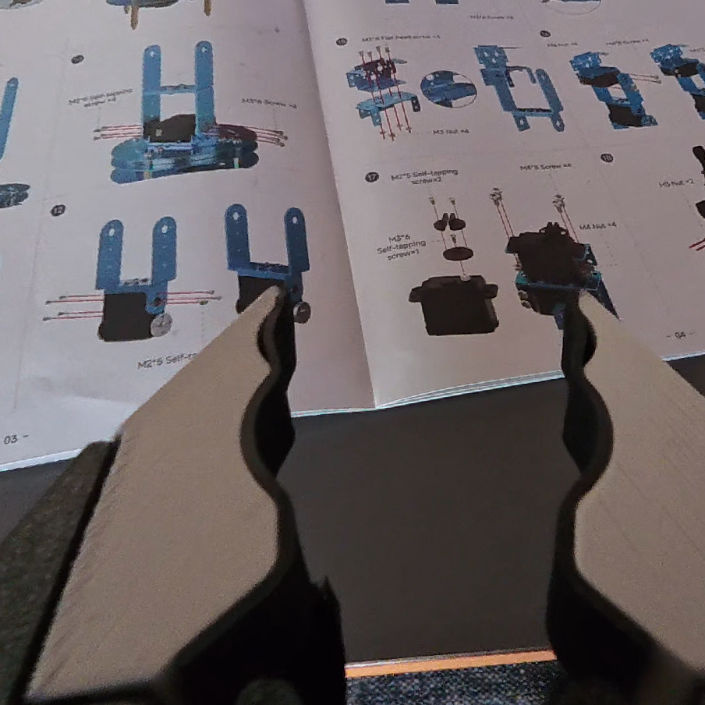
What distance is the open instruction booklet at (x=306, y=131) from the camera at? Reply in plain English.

I'd say 25.6 cm.

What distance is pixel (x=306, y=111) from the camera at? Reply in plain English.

I'd say 26.2 cm.

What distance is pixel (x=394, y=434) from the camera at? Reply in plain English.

I'd say 19.0 cm.

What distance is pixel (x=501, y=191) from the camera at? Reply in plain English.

I'd say 23.4 cm.

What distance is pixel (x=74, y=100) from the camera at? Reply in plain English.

I'd say 26.9 cm.

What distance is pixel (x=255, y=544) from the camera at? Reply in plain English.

I'd say 7.7 cm.

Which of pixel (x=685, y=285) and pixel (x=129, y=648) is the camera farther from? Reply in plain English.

Farther: pixel (x=685, y=285)

